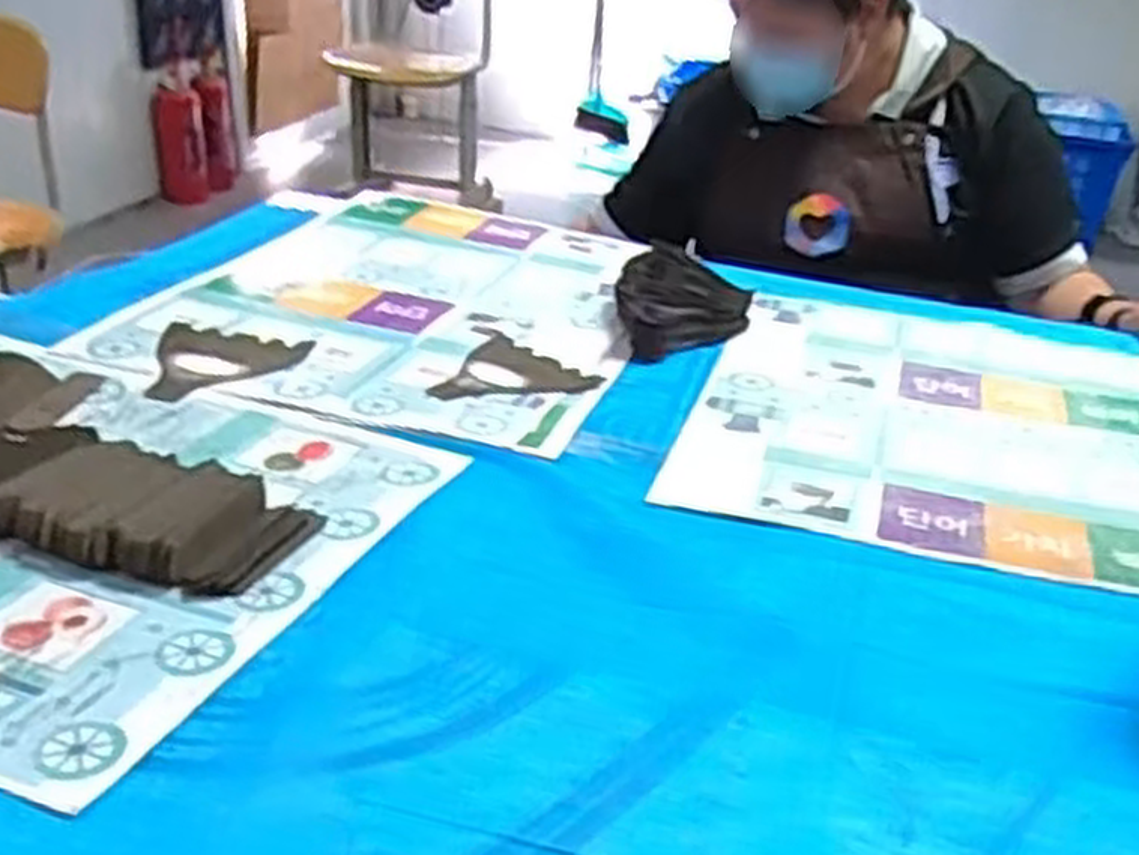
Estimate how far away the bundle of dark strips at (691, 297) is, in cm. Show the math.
Edges: (614, 304), (752, 304)
Actual size ≈ 12.2 cm
Size in the image = 752 - 614 = 138 px
Focal length ≈ 1190 px
Depth = focal length × actual size / size in the image = 1190 × 12.2 / 138 = 105.2 cm
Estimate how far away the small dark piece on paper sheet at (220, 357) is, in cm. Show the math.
Edges: (159, 335), (307, 357)
Actual size ≈ 11.7 cm
Size in the image = √((307 - 159)² + (357 - 335)²) = 150 px
Depth = focal length × actual size / size in the image = 1190 × 11.7 / 150 = 92.8 cm
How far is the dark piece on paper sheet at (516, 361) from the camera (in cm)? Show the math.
Edges: (427, 389), (605, 380)
Actual size ≈ 15.0 cm
Size in the image = √((605 - 427)² + (389 - 380)²) = 178 px
Depth = focal length × actual size / size in the image = 1190 × 15.0 / 178 = 100.3 cm
